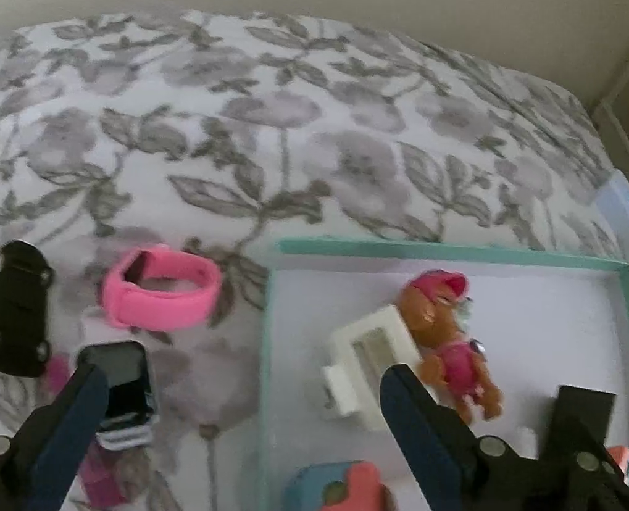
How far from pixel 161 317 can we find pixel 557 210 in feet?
1.021

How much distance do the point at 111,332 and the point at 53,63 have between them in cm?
29.3

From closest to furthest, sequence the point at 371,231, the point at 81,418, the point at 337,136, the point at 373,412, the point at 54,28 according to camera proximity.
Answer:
the point at 81,418
the point at 373,412
the point at 371,231
the point at 337,136
the point at 54,28

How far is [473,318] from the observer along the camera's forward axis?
0.215 metres

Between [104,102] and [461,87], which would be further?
[461,87]

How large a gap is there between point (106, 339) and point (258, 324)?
0.263 feet

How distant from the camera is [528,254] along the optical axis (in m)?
0.213

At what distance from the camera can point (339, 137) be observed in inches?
9.86

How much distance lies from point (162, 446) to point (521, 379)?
209mm

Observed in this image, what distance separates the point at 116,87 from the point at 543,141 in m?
0.395

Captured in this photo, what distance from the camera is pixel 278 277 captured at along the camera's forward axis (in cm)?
20.4

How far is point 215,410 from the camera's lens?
6.67 inches

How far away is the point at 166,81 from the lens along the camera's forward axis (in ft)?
0.859

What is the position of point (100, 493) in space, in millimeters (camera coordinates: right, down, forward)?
(-94, 112, 130)

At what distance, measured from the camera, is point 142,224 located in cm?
20.3

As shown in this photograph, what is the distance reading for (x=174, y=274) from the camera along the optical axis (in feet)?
0.619

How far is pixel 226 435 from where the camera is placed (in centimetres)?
16.5

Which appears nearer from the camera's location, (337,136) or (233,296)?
(233,296)

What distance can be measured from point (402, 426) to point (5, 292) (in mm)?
189

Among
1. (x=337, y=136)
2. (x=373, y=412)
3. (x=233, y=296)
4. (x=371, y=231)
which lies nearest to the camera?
(x=373, y=412)

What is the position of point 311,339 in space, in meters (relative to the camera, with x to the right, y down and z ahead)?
(-0.001, 0.043, 0.192)

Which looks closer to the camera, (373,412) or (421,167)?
(373,412)

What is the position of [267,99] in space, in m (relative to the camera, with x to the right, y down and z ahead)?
(-0.032, -0.117, 0.267)
